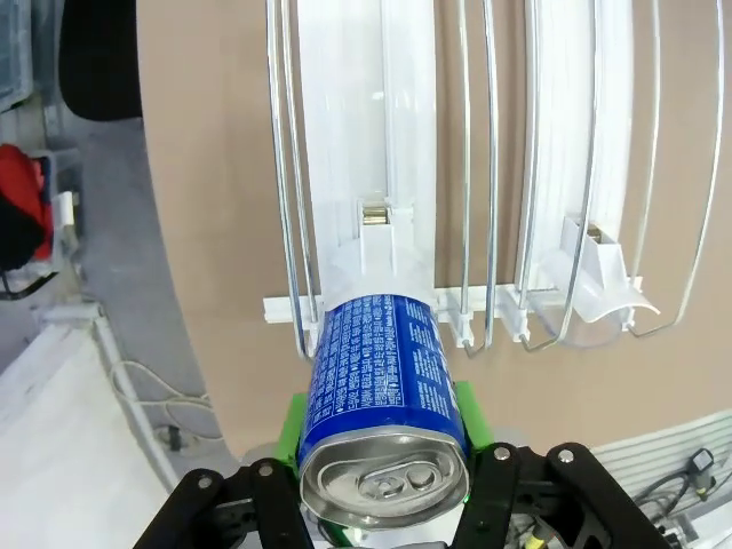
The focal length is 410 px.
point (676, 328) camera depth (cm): 27.0
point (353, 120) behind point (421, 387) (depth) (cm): 7.2
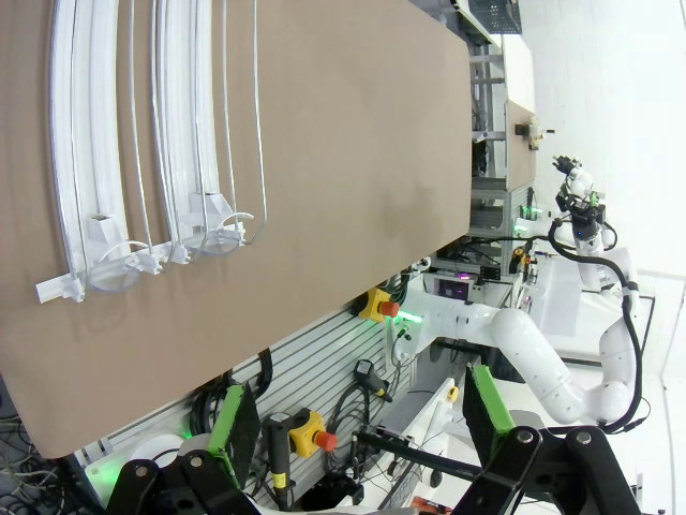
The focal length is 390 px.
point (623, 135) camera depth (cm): 344.3
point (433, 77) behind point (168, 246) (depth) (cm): 45.9
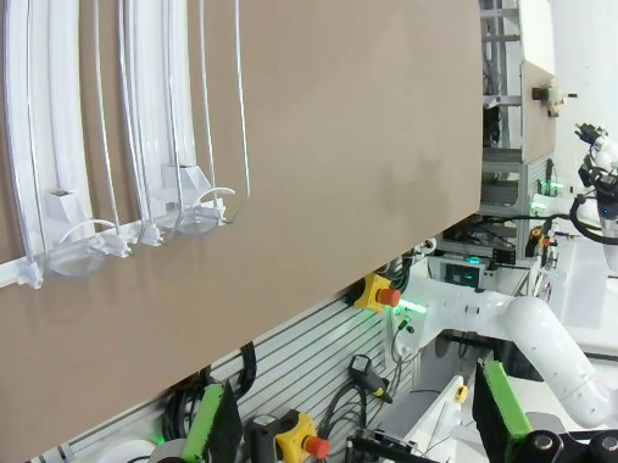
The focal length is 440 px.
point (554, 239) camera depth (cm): 280.4
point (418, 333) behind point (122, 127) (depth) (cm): 71.7
